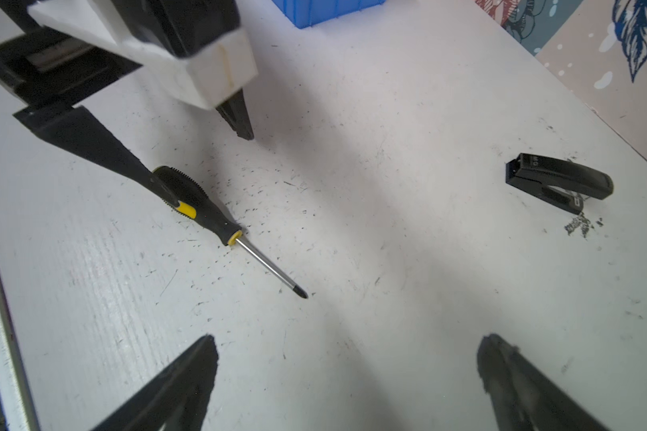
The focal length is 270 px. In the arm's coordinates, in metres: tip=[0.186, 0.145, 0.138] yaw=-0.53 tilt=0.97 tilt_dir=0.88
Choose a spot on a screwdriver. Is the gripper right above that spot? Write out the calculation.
Screwdriver: at (196, 205)
Going straight down, the gripper lands at: (307, 346)
Error right in the picture ≈ -0.098 m
Error up in the picture ≈ 0.094 m
Picture right, in the arm's axes = (cos(yaw), sin(yaw)) = (cos(-0.53), sin(-0.53)) = (0.863, -0.506)
Picture up, in the arm's axes = (-sin(yaw), cos(yaw)) = (0.506, 0.863)
Move = error right · picture right + error up · picture up = -0.098 · (0.863, -0.506) + 0.094 · (0.506, 0.863) = (-0.037, 0.131) m
Goal = tip + move = (0.186, 0.145) + (-0.037, 0.131) = (0.149, 0.276) m
Distance to move = √((-0.037)² + 0.131²) = 0.136 m
Lined up (within 0.02 m)? 0.136 ≥ 0.02, so no
